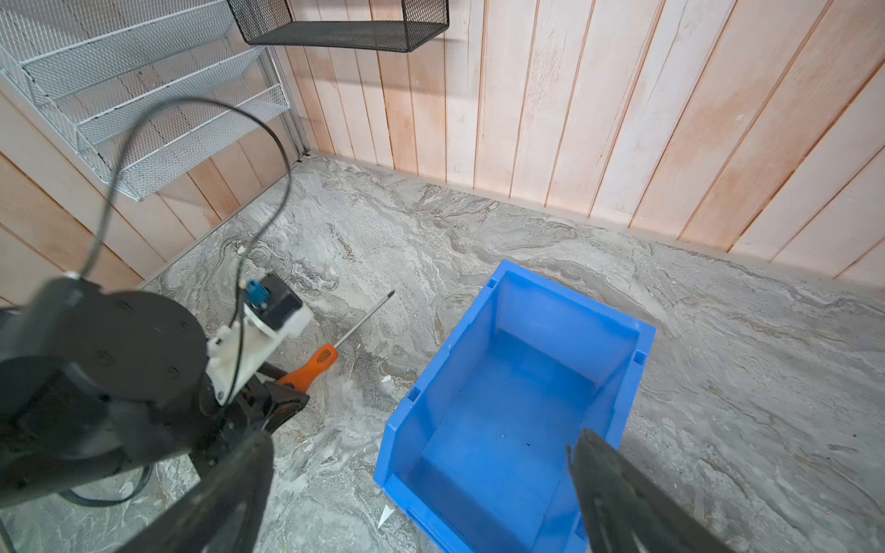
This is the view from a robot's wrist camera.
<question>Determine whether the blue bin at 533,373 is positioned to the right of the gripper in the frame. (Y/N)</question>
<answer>Y</answer>
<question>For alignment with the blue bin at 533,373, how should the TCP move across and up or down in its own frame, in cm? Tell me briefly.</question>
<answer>You'd move 13.6 cm to the right and 18.4 cm down.</answer>
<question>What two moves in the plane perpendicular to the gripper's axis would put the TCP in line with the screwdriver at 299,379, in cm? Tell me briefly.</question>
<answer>Shift 12.9 cm to the left and 16.0 cm down.</answer>
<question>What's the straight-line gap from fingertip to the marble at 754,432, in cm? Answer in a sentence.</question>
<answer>The separation between the fingertips and the marble at 754,432 measures 41.7 cm.</answer>
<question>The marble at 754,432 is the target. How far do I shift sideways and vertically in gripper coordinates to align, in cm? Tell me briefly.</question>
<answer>Shift 34.0 cm to the right and 19.2 cm down.</answer>
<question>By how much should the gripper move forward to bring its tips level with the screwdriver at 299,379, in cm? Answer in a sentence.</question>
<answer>The axial distance from the jaws to the screwdriver at 299,379 is 18.8 cm.</answer>
